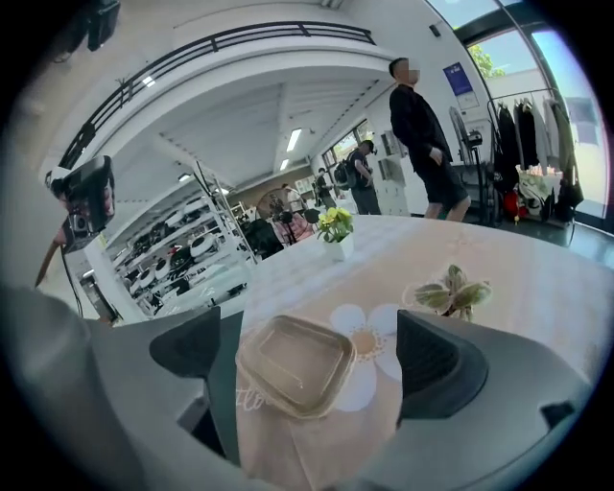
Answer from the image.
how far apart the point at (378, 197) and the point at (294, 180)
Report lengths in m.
~3.98 metres
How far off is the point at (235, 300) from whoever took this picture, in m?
~2.51 metres
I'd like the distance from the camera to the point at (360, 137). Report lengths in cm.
~385 centimetres
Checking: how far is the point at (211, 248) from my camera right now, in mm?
~1623 millimetres
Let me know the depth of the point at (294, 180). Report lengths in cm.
~619 centimetres
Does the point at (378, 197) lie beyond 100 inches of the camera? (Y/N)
Y
